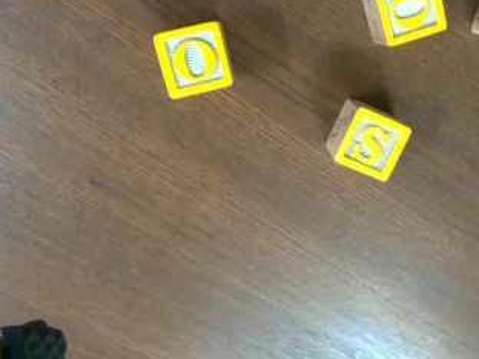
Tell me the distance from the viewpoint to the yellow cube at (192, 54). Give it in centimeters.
22.9 centimeters
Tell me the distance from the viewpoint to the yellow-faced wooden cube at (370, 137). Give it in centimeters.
25.0 centimeters
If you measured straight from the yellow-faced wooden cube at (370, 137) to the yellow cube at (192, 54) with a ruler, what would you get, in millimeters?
94 millimeters
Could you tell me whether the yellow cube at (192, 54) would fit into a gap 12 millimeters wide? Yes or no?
no
